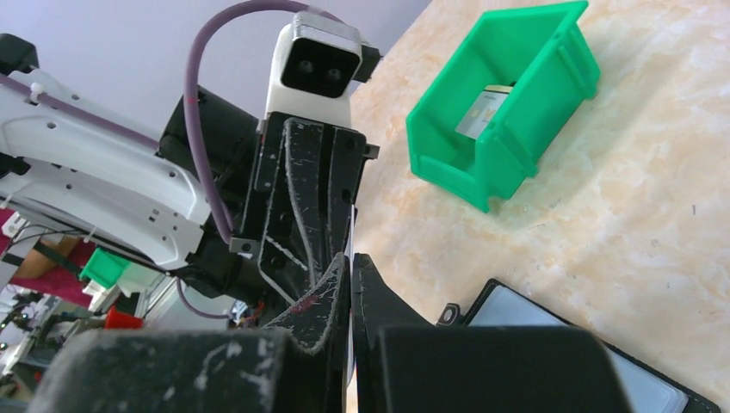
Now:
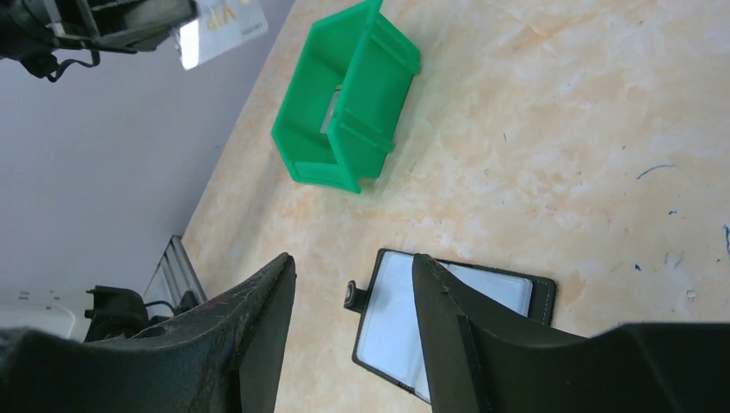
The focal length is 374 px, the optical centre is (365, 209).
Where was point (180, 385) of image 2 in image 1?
on the gripper
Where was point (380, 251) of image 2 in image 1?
[490, 281]
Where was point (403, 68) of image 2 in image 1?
[579, 89]
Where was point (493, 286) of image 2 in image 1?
[633, 381]
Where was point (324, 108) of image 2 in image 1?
[467, 106]
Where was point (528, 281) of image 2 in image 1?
[683, 395]
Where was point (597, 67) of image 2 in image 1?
out of view
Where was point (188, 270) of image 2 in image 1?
hidden
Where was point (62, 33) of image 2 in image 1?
out of view
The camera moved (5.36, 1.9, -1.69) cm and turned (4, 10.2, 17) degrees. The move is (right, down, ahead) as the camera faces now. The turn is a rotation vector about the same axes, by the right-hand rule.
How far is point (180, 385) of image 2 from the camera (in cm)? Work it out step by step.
In image 1: it moves with the camera, so can't triangulate
Depth ~ 5.5 cm
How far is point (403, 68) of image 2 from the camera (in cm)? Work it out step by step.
In image 1: (579, 89)
Lens distortion: small
Corrected for the turn = (579, 89) rotated by (-4, -10.2, -17) degrees = (460, 82)
Shift in x = 460 - 403 = 57 px
Pixels from centre = 460 - 365 = 95 px
Depth = (focal length * move right - pixels from centre * move ahead) / shift = (374 * 5.36 - 95 * (-1.69)) / 57 = (2004.64 - (-160.55)) / 57 = 2165.19 / 57 = 38.0 cm
